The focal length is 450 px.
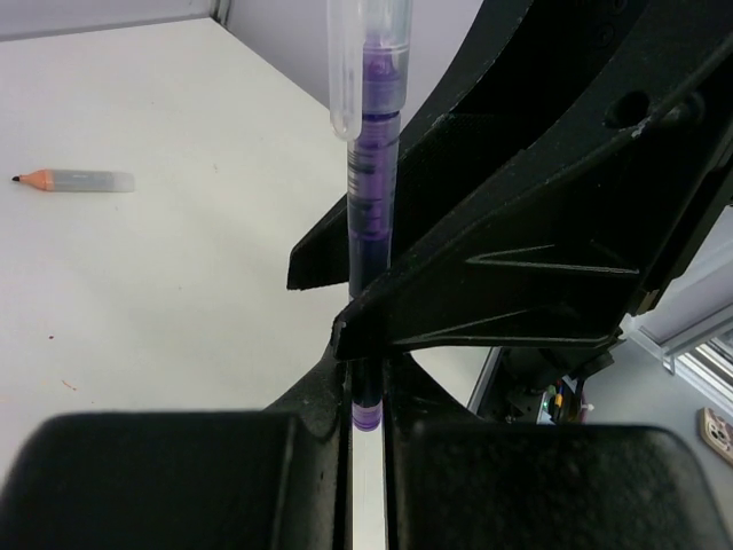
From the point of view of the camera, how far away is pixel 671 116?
0.094 metres

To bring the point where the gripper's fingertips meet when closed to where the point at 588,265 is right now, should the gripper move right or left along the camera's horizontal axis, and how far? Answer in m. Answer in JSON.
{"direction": "right", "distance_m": 0.057}

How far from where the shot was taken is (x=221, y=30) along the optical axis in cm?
78.8

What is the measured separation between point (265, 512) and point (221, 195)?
0.553m

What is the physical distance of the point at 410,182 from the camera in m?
0.129

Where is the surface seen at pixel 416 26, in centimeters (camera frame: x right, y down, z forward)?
(6.9, -39.7, 70.8)

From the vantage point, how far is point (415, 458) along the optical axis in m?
0.034

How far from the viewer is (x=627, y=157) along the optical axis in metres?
0.105

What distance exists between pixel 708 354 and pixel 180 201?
95.1 centimetres

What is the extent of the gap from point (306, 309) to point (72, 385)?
0.735ft

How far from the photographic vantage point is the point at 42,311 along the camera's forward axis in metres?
0.371

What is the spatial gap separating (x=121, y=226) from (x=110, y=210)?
23mm

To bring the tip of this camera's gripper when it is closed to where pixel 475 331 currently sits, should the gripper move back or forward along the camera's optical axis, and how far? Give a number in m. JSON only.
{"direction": "back", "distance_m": 0.032}

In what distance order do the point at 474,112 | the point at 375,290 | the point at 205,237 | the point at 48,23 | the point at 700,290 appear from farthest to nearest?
the point at 700,290 > the point at 48,23 > the point at 205,237 > the point at 474,112 > the point at 375,290

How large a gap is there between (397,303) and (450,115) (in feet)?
0.185

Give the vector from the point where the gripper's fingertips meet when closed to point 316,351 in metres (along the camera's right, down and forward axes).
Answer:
(-0.057, 0.059, 0.319)

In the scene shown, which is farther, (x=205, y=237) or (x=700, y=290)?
(x=700, y=290)

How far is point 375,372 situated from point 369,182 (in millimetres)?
42

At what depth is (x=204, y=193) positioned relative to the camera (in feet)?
1.748

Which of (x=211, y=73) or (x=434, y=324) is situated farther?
(x=211, y=73)

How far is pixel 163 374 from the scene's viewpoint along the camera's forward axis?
38.4 centimetres

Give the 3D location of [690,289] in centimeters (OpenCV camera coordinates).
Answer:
(51.2, 2.0, 71.7)

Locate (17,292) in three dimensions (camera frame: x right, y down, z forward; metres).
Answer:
(-0.297, 0.013, 0.371)

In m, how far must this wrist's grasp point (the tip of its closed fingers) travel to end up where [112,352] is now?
0.318

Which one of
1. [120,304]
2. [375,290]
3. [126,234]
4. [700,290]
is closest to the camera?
[375,290]

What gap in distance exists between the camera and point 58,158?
1.545 ft

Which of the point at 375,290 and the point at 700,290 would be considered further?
the point at 700,290
